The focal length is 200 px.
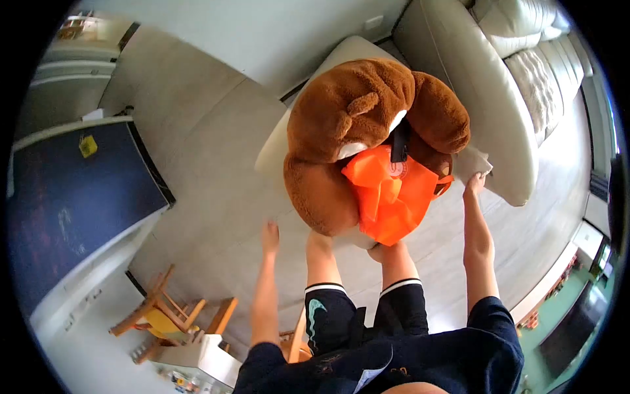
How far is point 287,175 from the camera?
51.5 centimetres

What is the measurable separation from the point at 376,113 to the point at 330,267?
1.656 ft

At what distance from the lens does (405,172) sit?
61.1cm

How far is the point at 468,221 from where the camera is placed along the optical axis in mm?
427

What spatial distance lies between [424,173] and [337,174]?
0.29m

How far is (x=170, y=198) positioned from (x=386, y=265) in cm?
148.6

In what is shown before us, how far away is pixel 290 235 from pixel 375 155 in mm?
921

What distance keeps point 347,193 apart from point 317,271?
28.2cm

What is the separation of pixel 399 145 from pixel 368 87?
0.30 metres

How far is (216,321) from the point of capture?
4.376 ft

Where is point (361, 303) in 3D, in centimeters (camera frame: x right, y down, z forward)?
(35.9, 78.2, 142.8)

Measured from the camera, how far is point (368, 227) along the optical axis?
652 mm

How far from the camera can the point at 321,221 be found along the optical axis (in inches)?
21.15

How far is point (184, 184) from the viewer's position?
4.059 feet

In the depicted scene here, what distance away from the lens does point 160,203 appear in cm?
125.3

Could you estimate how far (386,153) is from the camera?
0.56m

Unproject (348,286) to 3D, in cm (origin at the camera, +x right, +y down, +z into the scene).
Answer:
(22.9, 57.4, 131.6)

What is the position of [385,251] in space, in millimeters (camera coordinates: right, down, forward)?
(256, 176, 699)
